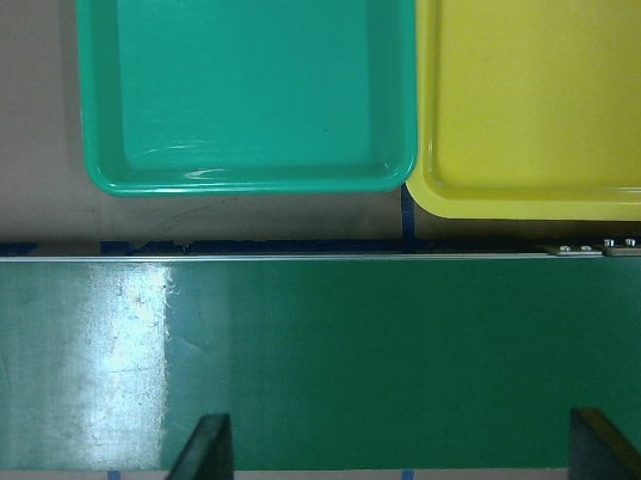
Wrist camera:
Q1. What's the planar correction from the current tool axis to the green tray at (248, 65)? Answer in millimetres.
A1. 95 millimetres to the left, 149 millimetres up

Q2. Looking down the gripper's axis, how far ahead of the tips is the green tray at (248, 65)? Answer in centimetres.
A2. approximately 28.7 centimetres

